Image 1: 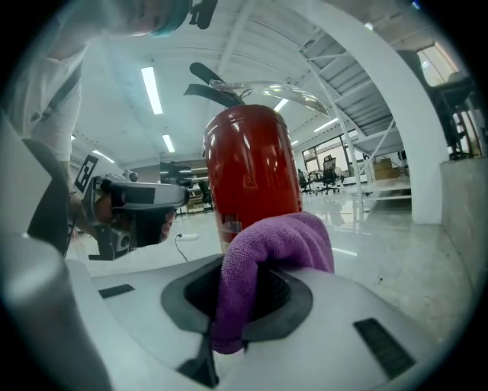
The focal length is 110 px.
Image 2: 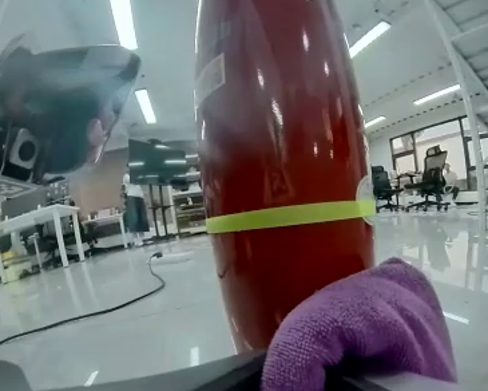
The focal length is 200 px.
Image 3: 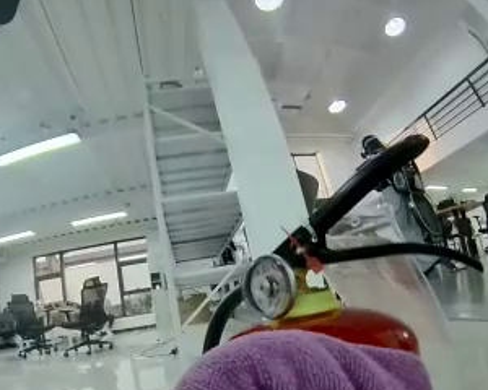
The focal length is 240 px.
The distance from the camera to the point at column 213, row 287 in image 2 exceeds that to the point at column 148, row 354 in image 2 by 27 centimeters.
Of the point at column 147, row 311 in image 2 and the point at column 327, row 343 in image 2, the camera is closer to the point at column 327, row 343 in image 2.
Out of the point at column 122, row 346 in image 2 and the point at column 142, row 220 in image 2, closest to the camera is the point at column 122, row 346 in image 2.
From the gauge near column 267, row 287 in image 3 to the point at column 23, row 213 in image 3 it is 597 centimeters.
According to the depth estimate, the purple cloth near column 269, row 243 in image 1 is 8 centimeters from the camera.
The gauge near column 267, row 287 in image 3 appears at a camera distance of 13 centimeters.
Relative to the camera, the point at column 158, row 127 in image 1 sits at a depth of 287 centimeters.
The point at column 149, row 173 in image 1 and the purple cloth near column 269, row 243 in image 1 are 620 centimeters apart.
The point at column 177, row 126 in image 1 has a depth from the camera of 313 centimeters.
